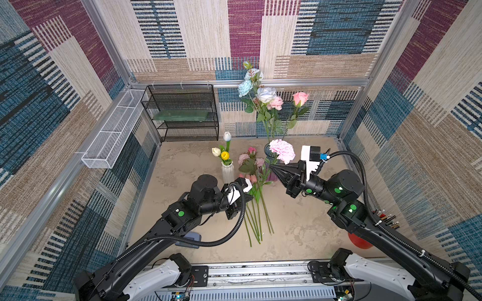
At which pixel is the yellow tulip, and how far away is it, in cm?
(225, 155), 73.7 cm
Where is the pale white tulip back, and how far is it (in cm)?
(227, 137), 81.4 cm
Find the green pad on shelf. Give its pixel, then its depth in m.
(163, 115), 1.001 m
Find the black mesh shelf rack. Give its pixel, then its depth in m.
(188, 112), 1.087 m
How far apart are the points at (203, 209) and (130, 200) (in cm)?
60.3
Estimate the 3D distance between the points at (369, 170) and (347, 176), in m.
0.685
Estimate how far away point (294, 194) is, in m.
0.520
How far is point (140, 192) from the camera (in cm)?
105.0
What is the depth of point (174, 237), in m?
0.476
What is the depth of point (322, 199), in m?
0.530
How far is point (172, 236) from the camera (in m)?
0.470
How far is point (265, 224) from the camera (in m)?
0.877
